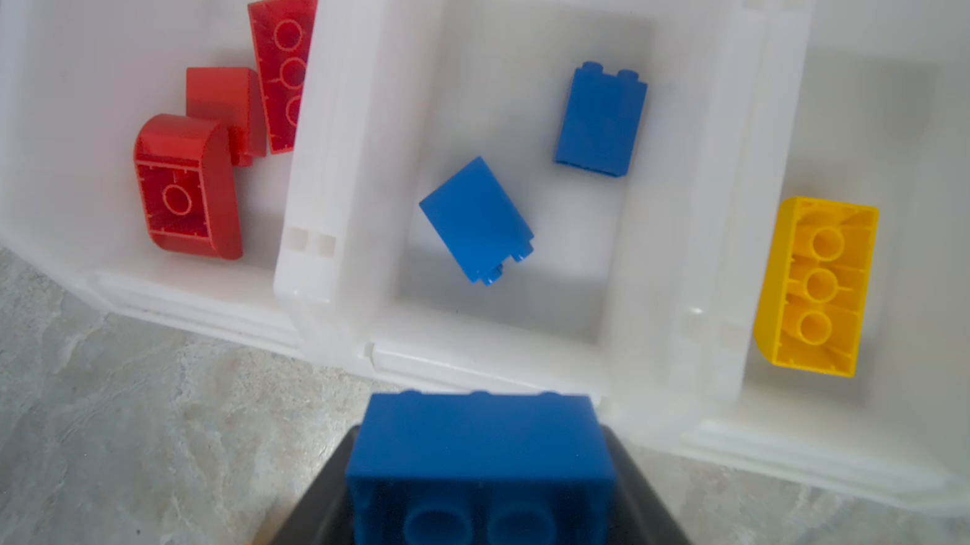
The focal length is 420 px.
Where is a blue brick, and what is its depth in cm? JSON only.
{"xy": [603, 114], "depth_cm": 18.0}
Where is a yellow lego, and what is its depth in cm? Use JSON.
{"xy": [822, 246], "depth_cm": 16.9}
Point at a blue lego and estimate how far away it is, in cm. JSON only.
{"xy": [479, 479], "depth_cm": 6.4}
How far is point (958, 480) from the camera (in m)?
0.145
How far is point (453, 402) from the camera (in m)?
0.076
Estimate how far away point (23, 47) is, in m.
0.140
